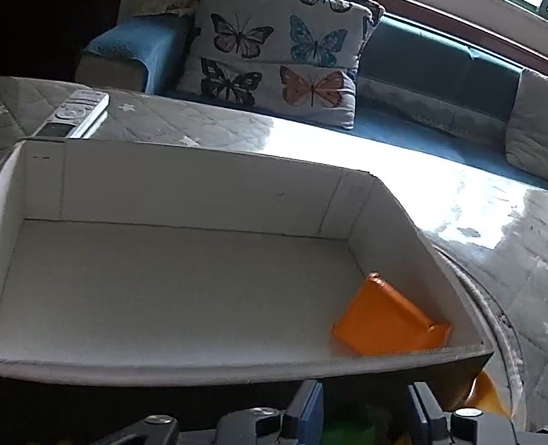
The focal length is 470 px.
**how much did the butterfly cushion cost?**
can't tell from the photo

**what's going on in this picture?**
a gripper is held near an open white box with an orange item inside, on a shiny covered table in front of a blue sofa with cushions.

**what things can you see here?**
white box, orange item, remote, table, blue sofa, cushions, gripper jaws

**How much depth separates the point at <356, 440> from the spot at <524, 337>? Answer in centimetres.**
15 cm.

